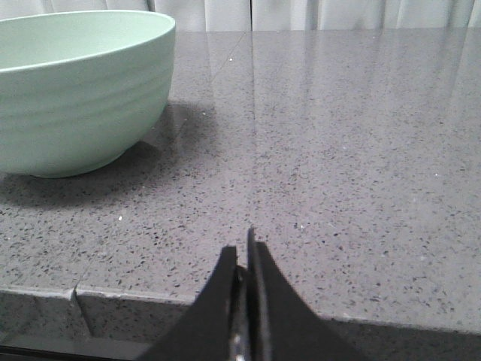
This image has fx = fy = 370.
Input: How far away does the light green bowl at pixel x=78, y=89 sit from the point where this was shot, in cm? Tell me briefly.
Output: 21.0 cm from the camera.
